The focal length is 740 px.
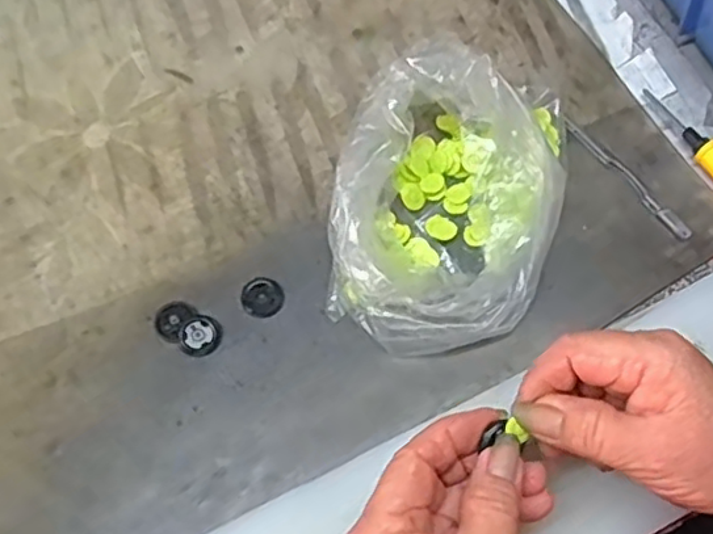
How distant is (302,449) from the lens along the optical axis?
1.153ft

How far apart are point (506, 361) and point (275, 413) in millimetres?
114

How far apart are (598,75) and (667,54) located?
0.047 metres

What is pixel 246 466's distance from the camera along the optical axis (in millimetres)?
353

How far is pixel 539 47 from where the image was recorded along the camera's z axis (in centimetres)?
43.5

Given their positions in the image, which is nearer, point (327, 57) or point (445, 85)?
point (445, 85)

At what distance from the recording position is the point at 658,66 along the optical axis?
42.0cm

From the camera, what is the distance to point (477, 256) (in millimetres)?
379

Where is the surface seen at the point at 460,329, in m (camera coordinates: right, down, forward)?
(0.051, 0.030, 0.351)

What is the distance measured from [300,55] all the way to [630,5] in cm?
20.0

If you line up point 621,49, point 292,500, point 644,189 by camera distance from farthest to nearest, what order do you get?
point 621,49 → point 644,189 → point 292,500

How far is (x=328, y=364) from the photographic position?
0.367 m

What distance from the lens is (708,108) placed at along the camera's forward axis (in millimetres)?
405

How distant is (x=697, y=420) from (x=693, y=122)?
0.711 feet

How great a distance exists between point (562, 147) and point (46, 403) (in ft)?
0.942

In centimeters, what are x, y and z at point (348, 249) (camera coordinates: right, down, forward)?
(-0.2, -0.7, 35.2)

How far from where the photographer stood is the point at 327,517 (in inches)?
13.01

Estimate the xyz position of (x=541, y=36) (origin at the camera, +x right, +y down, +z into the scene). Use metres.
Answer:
(0.111, -0.136, 0.438)

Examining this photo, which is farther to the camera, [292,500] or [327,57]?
[327,57]

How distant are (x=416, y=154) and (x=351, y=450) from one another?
6.40 inches

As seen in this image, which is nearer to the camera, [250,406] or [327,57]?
[250,406]

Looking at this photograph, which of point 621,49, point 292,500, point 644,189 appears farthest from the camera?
point 621,49

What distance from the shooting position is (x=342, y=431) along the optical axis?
0.351m
